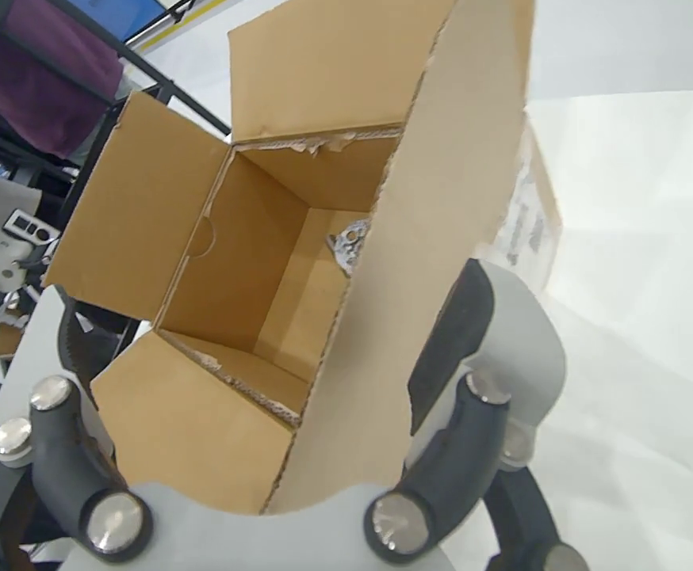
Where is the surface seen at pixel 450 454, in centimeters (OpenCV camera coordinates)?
(1.8, 3.1, 7.6)

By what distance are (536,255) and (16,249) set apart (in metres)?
0.51

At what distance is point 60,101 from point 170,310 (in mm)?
784

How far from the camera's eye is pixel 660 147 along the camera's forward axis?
346 mm

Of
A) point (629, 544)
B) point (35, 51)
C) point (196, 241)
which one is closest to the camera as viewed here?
point (629, 544)

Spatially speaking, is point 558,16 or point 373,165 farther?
point 558,16

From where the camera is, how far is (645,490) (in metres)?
0.29

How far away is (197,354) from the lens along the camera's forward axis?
0.35m

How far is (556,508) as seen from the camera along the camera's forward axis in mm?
318

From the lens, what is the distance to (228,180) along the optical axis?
421 mm

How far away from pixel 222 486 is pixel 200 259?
24.5 centimetres

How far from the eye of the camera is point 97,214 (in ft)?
1.15

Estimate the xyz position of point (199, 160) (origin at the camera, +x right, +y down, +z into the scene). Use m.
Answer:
(-0.168, -0.136, 0.404)

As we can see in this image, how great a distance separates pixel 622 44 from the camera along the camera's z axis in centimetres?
102.7

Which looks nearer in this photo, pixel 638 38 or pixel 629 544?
pixel 629 544

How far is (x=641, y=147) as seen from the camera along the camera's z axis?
35.4 centimetres

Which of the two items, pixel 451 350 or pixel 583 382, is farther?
pixel 583 382

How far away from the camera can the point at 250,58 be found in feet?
1.21

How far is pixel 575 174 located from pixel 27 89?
108.0cm

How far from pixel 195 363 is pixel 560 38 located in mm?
1350

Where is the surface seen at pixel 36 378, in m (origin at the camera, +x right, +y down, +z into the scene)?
(-0.069, 0.022, 0.076)

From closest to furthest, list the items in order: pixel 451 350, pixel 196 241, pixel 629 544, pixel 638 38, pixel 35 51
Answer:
pixel 451 350
pixel 629 544
pixel 196 241
pixel 35 51
pixel 638 38

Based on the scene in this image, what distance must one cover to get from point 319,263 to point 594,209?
0.951 ft
